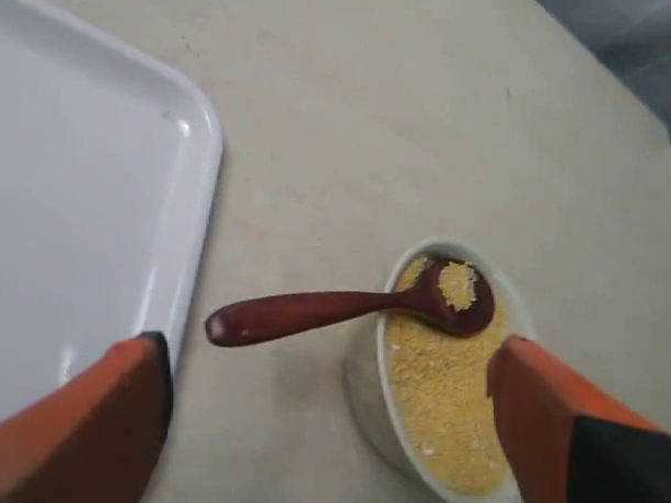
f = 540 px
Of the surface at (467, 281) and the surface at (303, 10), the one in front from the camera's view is the surface at (467, 281).
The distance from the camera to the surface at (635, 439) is 8.0 centimetres.
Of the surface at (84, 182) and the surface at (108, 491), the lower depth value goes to the surface at (108, 491).
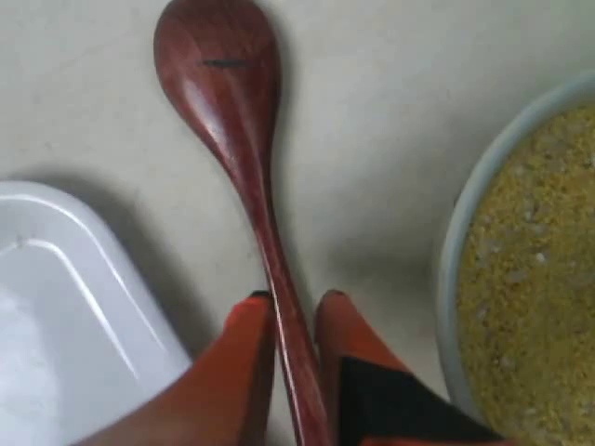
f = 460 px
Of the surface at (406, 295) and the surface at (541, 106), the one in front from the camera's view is the surface at (541, 106).
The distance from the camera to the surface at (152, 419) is 6.4 centimetres.
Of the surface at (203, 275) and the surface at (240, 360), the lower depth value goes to the surface at (240, 360).
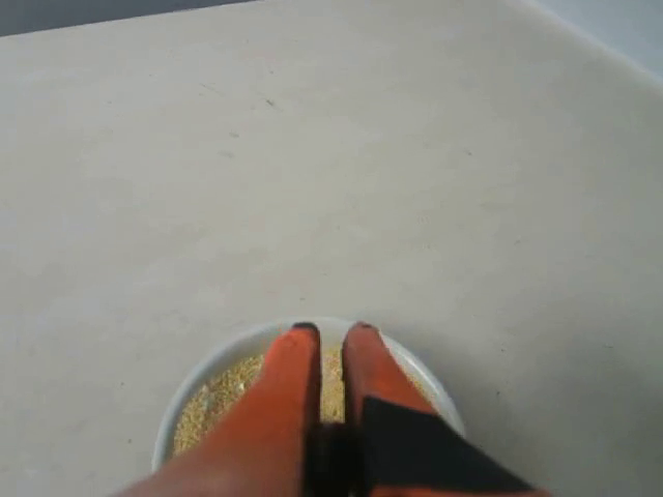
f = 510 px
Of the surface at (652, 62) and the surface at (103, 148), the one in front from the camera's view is the surface at (103, 148).
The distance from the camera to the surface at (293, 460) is 6.6 centimetres.
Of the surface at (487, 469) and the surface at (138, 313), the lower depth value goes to the surface at (487, 469).
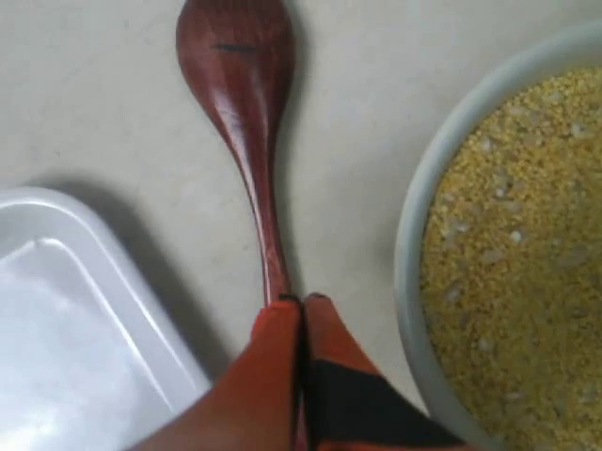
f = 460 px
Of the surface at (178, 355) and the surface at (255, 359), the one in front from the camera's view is the surface at (255, 359).
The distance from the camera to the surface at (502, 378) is 11.6 centimetres.
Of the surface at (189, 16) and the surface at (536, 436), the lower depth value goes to the surface at (536, 436).
